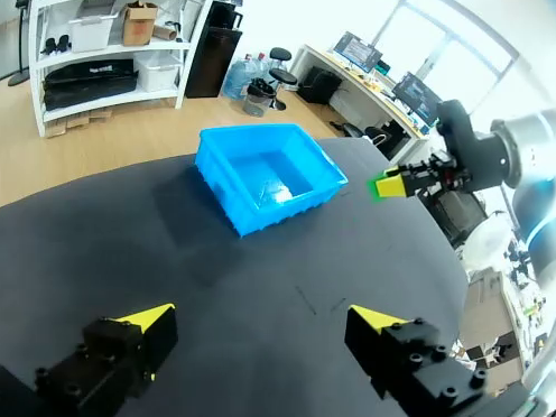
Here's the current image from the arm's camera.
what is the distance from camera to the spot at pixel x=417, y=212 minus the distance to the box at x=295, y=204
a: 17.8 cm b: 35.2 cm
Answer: b
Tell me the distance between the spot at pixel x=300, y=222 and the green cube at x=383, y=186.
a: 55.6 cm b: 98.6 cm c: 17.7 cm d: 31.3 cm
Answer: c
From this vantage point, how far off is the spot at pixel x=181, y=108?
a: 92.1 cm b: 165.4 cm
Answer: b
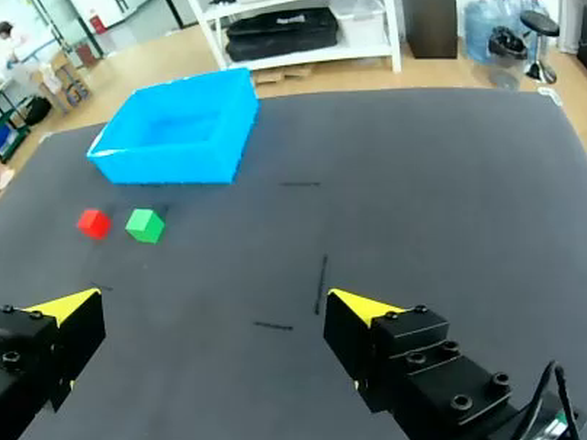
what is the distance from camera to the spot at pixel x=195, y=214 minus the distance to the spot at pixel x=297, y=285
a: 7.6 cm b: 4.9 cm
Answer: a
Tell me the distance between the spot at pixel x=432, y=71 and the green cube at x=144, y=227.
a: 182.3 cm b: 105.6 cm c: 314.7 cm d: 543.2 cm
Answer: a
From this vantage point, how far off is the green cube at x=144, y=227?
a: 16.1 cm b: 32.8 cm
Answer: b
